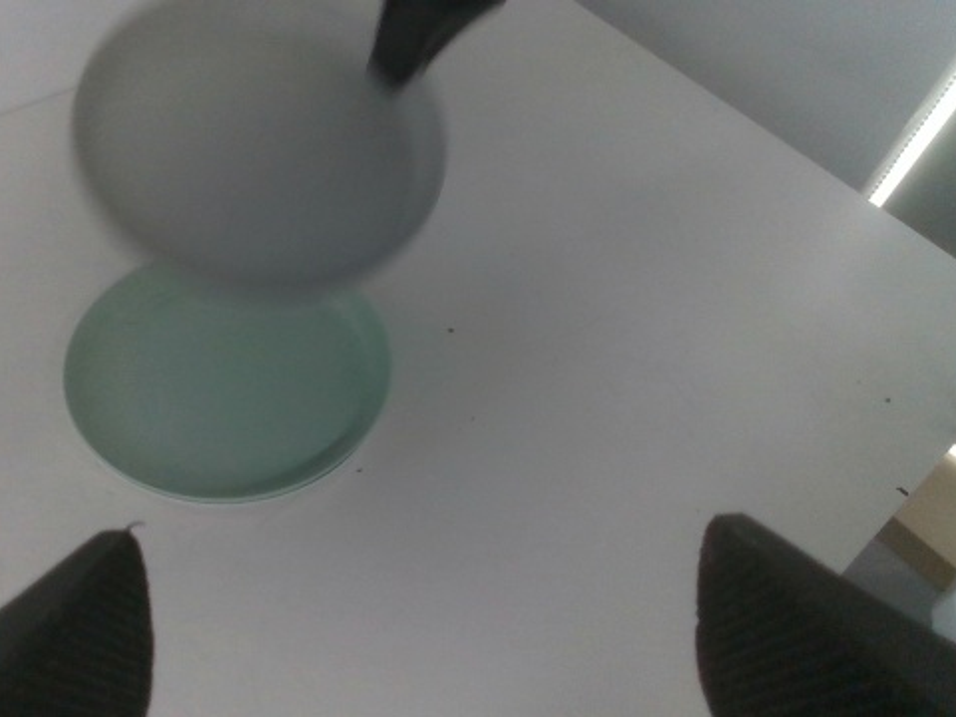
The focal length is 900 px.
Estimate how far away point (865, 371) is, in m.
0.596
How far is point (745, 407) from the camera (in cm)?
56.7
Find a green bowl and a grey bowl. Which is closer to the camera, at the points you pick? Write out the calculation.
Green bowl: pixel (226, 389), depth ≈ 53.0 cm
Grey bowl: pixel (263, 142), depth ≈ 41.6 cm
Depths: 41.6 < 53.0
Answer: grey bowl
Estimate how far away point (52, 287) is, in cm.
57.1
